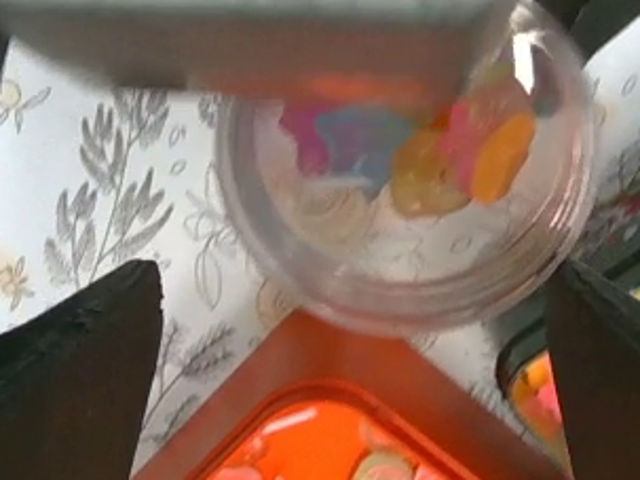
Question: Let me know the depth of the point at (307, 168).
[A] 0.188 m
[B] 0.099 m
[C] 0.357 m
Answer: A

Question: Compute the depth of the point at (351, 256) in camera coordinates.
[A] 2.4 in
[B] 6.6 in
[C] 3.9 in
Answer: B

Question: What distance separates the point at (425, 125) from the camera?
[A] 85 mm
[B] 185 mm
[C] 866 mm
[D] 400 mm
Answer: B

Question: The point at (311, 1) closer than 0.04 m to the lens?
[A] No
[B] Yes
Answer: A

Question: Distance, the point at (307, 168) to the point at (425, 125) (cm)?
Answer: 2.8 cm

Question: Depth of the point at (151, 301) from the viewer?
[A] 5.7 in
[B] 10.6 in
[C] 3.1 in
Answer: A

